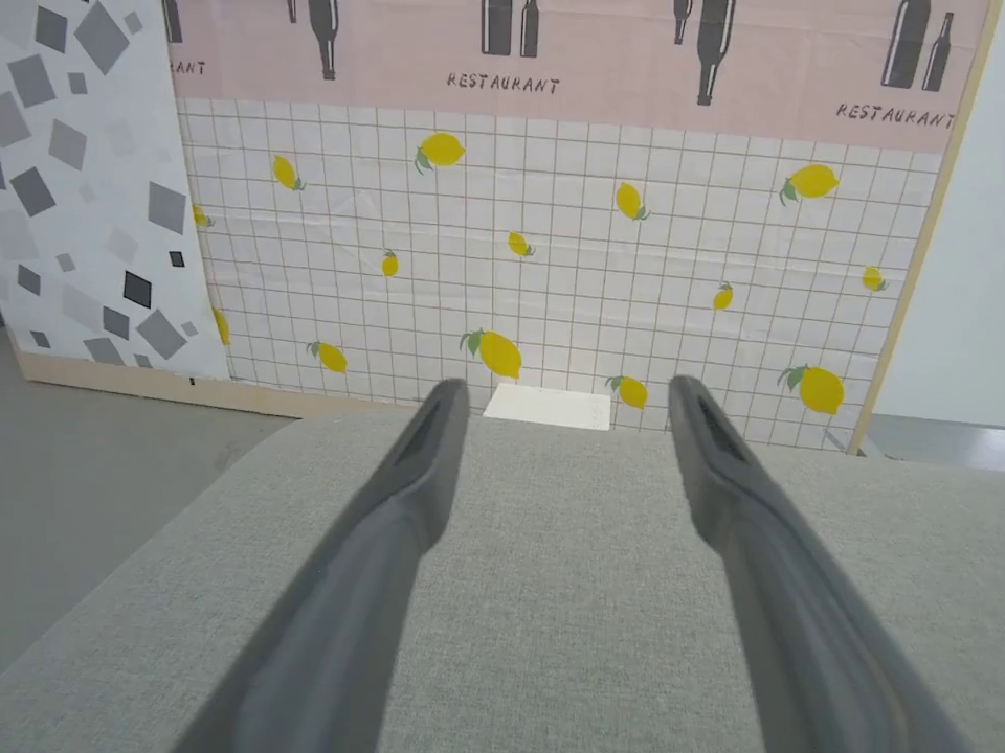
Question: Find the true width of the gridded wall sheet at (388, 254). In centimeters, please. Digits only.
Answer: 46.5

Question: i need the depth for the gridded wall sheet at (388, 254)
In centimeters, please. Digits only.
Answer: 92.8

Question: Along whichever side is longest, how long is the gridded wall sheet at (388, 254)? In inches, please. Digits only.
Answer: 49.6

